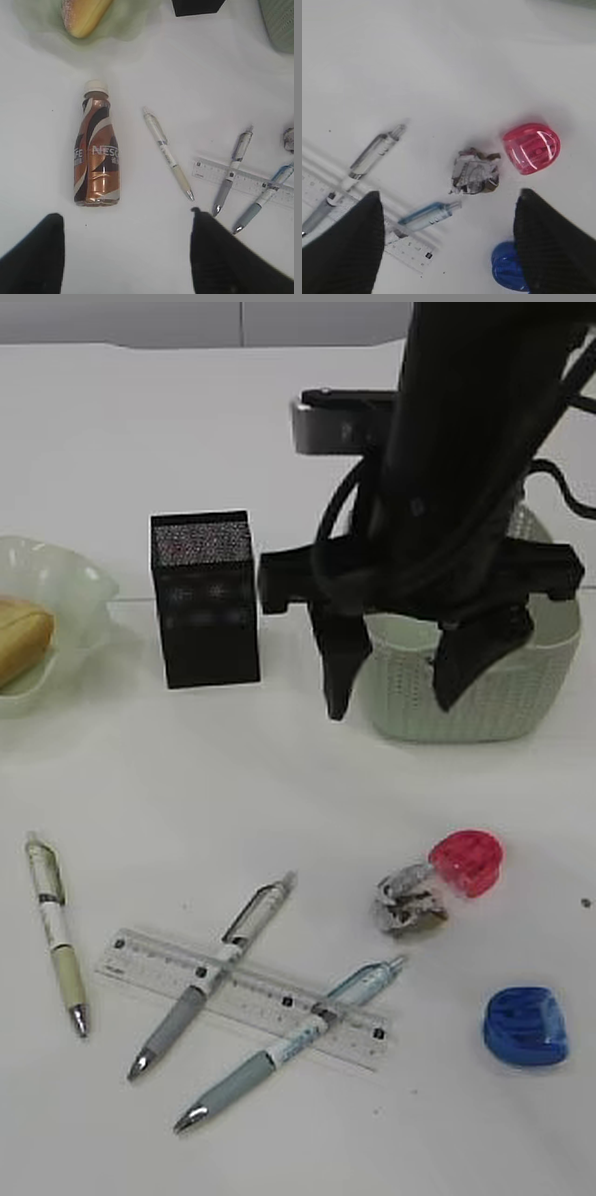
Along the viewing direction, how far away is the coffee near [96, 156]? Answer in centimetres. 40.1 cm
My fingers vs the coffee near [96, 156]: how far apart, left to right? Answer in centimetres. 3.6 cm to the left
